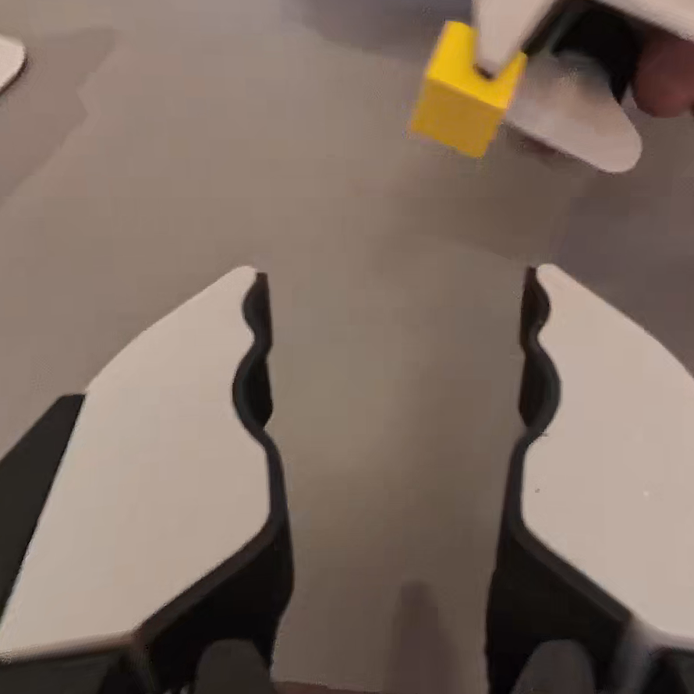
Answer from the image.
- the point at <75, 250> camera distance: 0.318 m
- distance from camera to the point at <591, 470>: 0.077 m
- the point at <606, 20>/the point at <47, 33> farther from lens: the point at <47, 33>
